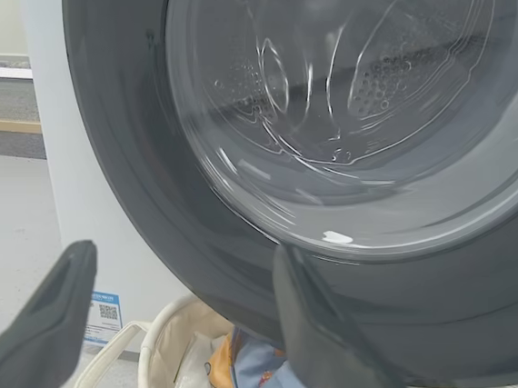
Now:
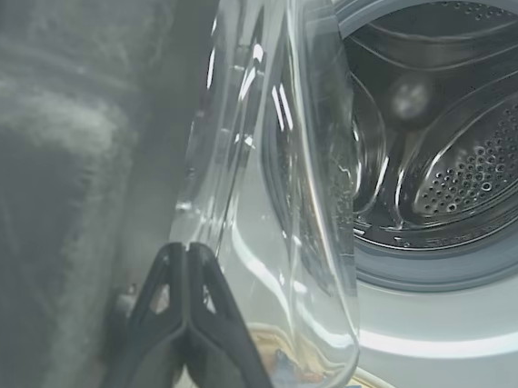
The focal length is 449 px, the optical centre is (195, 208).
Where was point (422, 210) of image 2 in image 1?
[356, 114]
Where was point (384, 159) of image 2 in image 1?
[308, 71]
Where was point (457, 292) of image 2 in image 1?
[406, 197]
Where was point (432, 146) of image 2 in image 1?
[355, 44]
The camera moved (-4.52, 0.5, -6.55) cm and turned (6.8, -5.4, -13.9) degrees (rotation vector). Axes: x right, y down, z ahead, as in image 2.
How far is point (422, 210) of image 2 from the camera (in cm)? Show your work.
Same point in image 1: (356, 114)
Lens distortion: small
Without the rotation = (356, 114) rotated by (-6.8, 5.4, 13.9) degrees = (415, 213)
Shift in x = 415 − 422 = -7 px, too small to triangulate
Depth by eye ≈ 79.9 cm
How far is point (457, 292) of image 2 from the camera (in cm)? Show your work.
Same point in image 1: (406, 197)
Lens distortion: small
Without the rotation = (406, 197) rotated by (-6.8, 5.4, 13.9) degrees = (452, 310)
Shift in y = 310 − 292 = 18 px
Pixels from centre = 310 − 208 = 102 px
Depth = (focal length × move down − pixels from centre × move ahead) ÷ shift = (449 × 0.5 − 102 × (-6.55)) ÷ 18 = (224.5 − (-668.1)) ÷ 18 = 892.6 ÷ 18 = 49.6 cm
